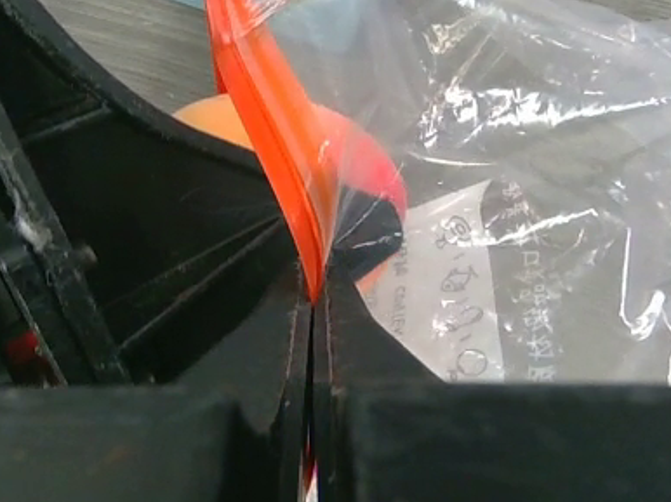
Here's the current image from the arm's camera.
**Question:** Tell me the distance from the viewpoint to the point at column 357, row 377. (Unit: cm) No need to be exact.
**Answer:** 9

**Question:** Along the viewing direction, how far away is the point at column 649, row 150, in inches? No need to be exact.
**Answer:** 13

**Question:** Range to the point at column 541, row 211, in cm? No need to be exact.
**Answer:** 33

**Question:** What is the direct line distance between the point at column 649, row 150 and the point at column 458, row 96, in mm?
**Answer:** 93

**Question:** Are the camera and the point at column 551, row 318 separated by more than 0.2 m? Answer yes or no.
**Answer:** yes

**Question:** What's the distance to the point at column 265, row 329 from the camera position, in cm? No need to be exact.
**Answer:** 11

